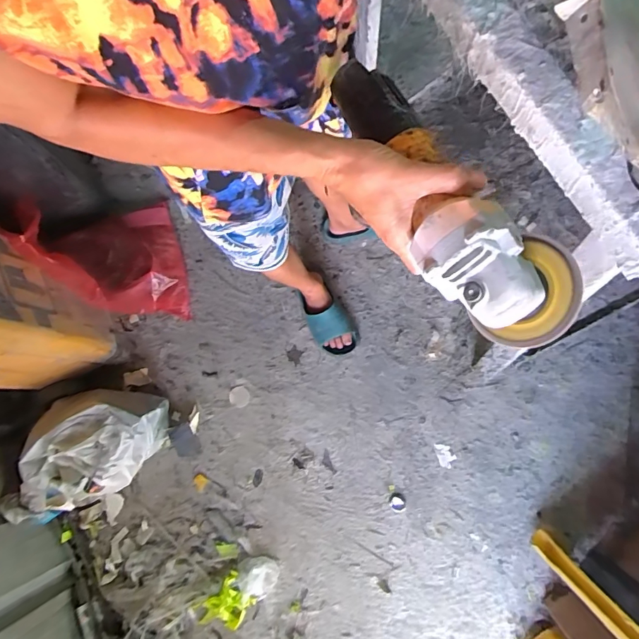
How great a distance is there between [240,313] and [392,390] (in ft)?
1.549

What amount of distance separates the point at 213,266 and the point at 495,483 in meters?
0.946

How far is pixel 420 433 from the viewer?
46.03 inches

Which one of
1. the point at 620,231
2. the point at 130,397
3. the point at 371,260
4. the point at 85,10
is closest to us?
the point at 85,10

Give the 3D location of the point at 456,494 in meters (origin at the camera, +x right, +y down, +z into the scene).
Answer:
(0.340, 0.434, 1.129)

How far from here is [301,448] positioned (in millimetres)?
1181

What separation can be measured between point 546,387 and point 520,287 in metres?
0.957

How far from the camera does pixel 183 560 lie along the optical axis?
111.5cm

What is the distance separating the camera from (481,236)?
1.063 ft

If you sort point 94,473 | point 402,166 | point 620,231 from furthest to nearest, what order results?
1. point 94,473
2. point 620,231
3. point 402,166

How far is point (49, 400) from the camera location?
1102 mm

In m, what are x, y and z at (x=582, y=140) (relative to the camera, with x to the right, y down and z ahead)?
(0.266, -0.182, 0.460)

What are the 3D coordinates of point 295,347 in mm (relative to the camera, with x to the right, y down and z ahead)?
(-65, 75, 1244)

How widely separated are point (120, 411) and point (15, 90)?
894 mm

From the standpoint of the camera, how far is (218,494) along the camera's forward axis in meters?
1.139

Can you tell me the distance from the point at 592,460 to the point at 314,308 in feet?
2.571

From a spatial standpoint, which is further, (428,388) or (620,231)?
(428,388)

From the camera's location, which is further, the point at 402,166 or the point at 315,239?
the point at 315,239

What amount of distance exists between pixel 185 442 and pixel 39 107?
1009 mm

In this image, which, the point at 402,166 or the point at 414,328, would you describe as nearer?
the point at 402,166

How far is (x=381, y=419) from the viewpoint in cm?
118.5

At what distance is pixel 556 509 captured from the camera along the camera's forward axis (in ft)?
3.599

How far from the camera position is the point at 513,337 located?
15.18 inches
